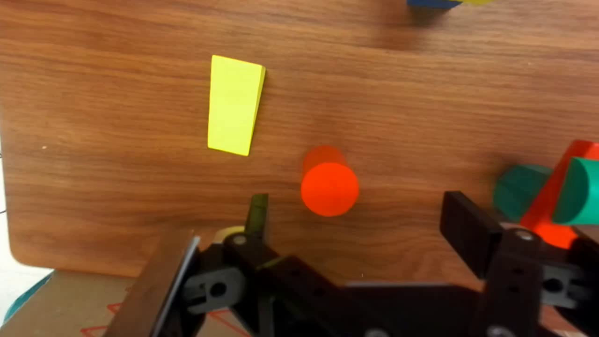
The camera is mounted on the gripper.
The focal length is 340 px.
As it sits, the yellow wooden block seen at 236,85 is 27 mm tall.
